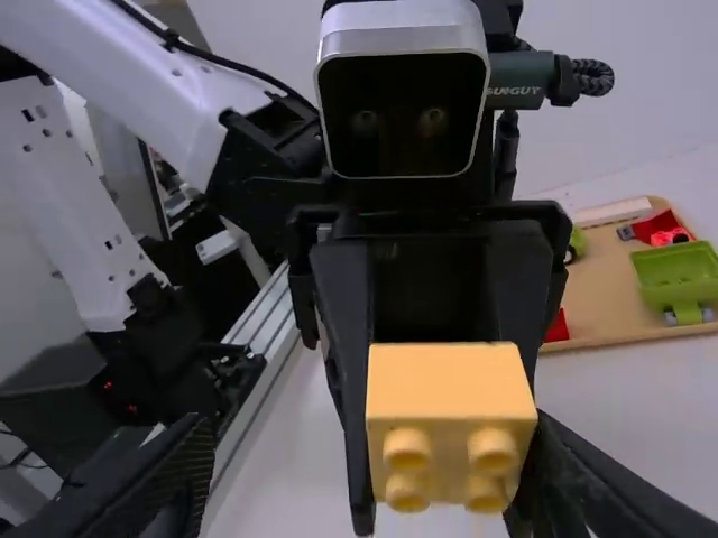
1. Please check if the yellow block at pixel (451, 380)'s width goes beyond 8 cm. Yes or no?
no
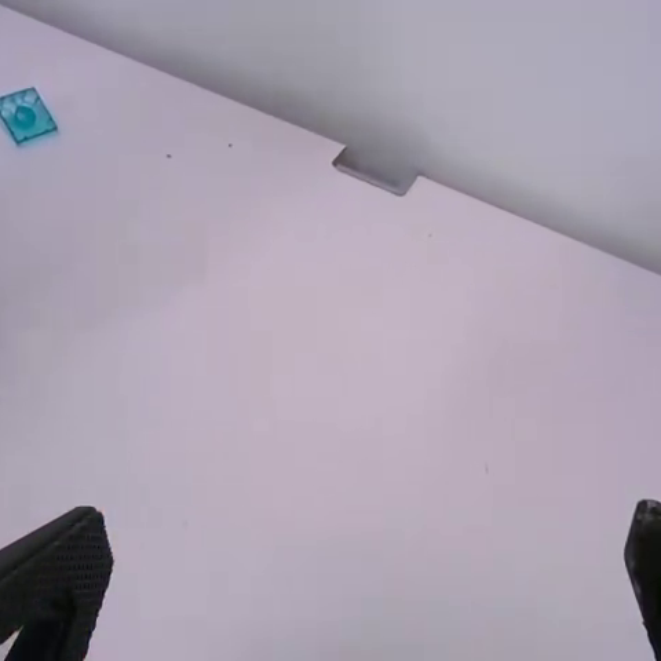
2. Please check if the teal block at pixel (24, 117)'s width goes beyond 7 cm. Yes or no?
no
